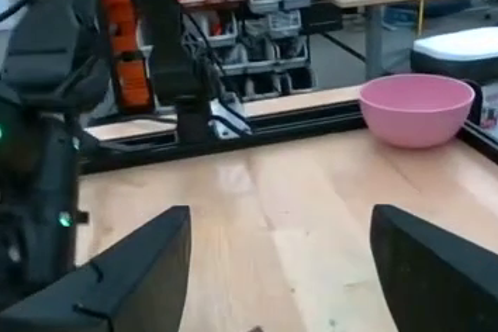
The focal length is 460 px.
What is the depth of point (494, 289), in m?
0.07
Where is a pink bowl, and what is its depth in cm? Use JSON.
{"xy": [432, 116], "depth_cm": 56.9}
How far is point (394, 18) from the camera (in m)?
3.22
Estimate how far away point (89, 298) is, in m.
0.06
